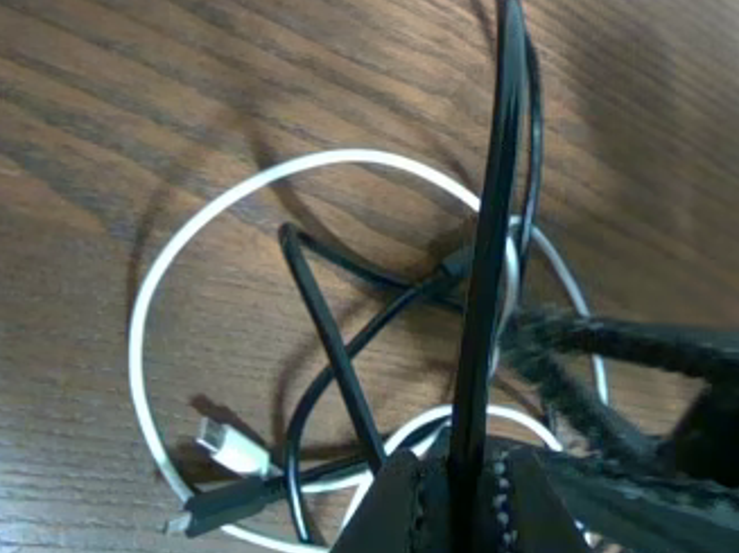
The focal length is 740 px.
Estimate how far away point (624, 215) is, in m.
0.291
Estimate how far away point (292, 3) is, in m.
0.216
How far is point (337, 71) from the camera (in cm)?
22.4
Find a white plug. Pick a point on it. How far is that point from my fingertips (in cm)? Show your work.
Where the fingertips would meet: pixel (456, 493), depth ≈ 9.5 cm
White plug: pixel (236, 450), depth ≈ 20.7 cm
Forward = object depth - fingertip depth = 20.7 - 9.5 = 11.2 cm
Right of the fingertips ≈ -6.4 cm
Down from the fingertips ≈ 2.8 cm
Straight-line distance = √(forward² + right² + down²) = √(11.2² + (-6.4)² + 2.8²) = 13.2 cm
